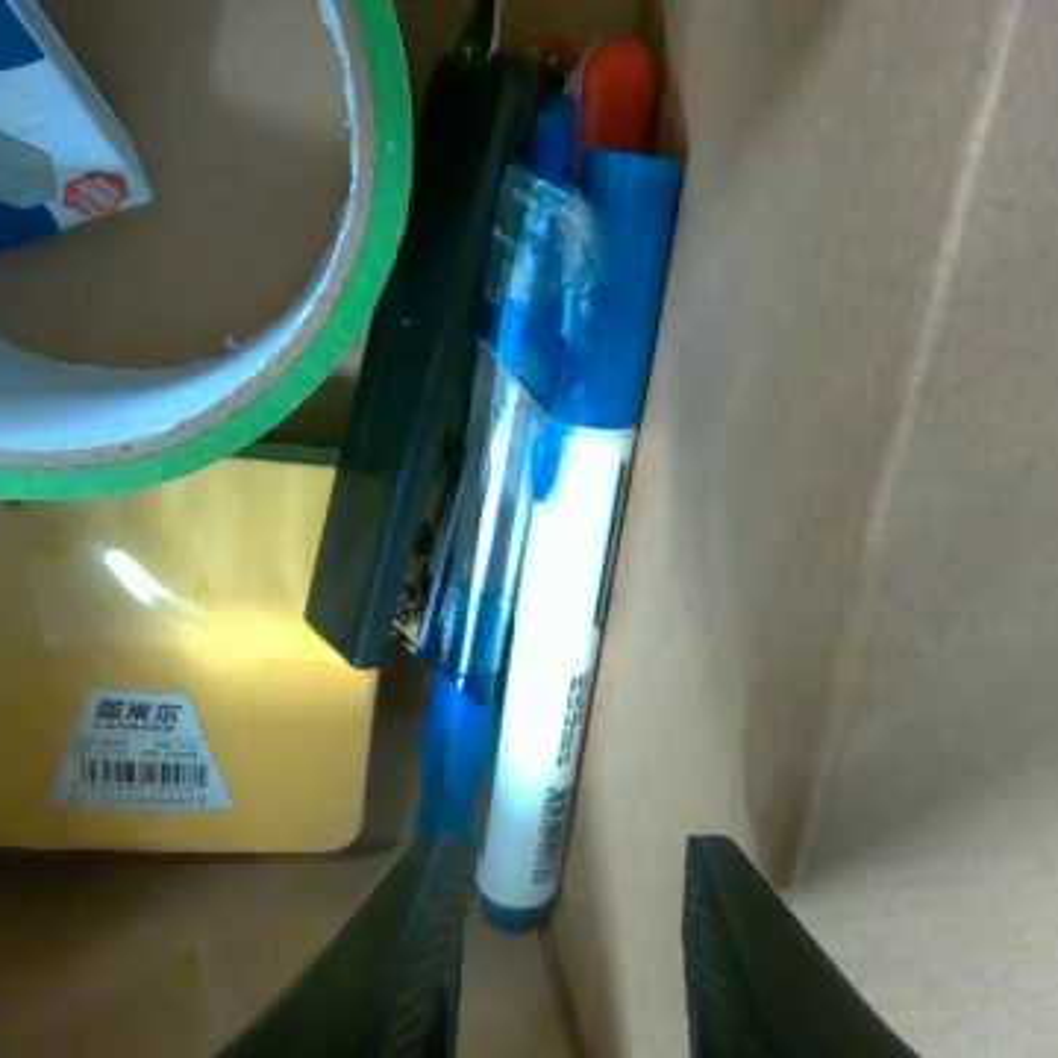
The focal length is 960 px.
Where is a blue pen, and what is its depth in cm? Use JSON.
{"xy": [633, 180], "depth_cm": 13.0}
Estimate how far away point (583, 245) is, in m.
0.131
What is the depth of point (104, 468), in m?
0.117
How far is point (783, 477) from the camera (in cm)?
10.2
